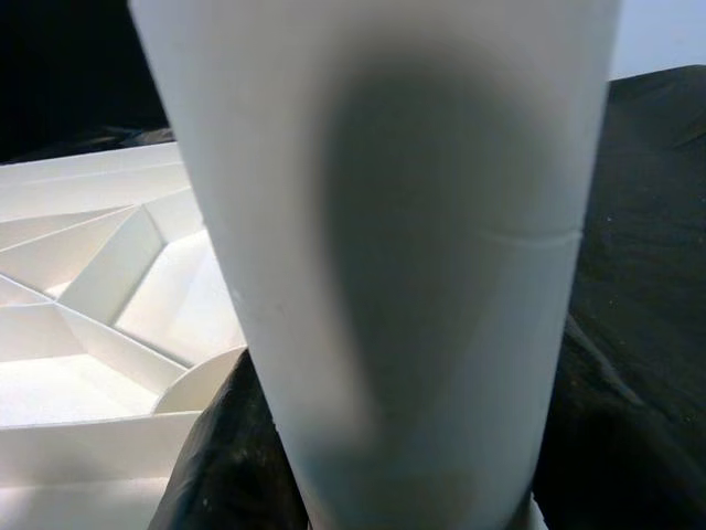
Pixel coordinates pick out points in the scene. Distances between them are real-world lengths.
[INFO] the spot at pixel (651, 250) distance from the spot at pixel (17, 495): 375 mm
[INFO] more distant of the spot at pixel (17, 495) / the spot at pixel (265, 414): the spot at pixel (17, 495)
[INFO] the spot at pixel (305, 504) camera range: 64 mm
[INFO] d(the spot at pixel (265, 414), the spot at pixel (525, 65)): 52 mm
